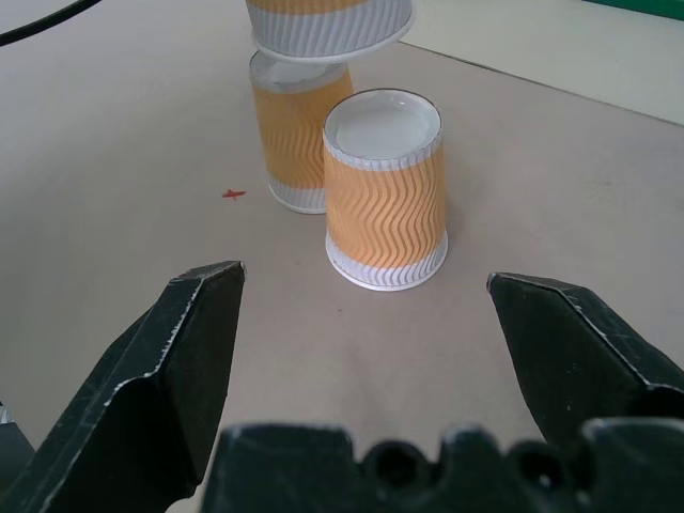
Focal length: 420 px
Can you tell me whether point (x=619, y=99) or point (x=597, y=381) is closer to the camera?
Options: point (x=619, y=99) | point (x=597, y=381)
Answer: point (x=597, y=381)
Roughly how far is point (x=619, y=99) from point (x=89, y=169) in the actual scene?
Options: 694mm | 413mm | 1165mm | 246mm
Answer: 413mm
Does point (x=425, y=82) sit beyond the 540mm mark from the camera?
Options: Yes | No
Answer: No
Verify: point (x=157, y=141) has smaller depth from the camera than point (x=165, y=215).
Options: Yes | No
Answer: No
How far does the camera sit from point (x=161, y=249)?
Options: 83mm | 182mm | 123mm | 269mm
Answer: 269mm
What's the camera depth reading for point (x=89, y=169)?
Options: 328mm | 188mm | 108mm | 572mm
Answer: 328mm
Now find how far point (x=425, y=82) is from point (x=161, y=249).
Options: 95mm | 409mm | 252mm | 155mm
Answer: 252mm
